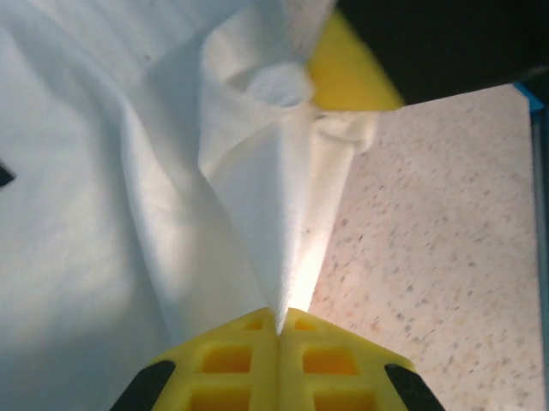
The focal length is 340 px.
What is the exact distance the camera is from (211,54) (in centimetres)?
17.7

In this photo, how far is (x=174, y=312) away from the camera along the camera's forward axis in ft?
0.37

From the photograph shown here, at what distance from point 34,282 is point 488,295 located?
221 millimetres

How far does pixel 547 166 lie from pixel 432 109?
158 millimetres

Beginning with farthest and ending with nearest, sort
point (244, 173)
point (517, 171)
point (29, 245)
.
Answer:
point (517, 171) > point (244, 173) > point (29, 245)

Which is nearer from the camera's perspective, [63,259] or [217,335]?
[217,335]

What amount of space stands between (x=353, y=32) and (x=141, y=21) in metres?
0.12

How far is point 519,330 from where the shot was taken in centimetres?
19.1

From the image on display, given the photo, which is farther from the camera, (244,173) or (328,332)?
(244,173)

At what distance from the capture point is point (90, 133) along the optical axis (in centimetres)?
13.0

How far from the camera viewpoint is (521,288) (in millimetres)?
212

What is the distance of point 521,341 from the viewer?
0.616 ft

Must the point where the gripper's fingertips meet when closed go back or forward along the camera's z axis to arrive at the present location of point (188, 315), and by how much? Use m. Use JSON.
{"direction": "forward", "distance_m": 0.020}

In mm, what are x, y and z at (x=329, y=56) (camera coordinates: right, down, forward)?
(17, -46, 103)

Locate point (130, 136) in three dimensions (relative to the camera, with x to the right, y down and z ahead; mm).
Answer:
(-56, -27, 129)

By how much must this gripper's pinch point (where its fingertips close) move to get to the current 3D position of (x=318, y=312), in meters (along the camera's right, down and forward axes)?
(0.017, 0.011, 0.045)

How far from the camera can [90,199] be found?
118 mm

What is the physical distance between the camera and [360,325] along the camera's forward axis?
0.14 metres

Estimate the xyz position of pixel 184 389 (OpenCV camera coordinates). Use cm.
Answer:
(-1.6, 3.2, 5.7)

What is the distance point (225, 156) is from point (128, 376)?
92 millimetres

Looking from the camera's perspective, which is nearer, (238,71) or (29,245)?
(29,245)

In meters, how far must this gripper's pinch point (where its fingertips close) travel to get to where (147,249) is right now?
0.05

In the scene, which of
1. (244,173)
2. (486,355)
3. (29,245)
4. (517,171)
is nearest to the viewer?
(29,245)

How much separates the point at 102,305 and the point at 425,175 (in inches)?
7.85

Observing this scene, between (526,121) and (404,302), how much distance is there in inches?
12.46

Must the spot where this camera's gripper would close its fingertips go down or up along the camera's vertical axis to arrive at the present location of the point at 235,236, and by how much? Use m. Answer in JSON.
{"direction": "up", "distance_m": 0.021}

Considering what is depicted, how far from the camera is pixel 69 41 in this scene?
14.2 cm
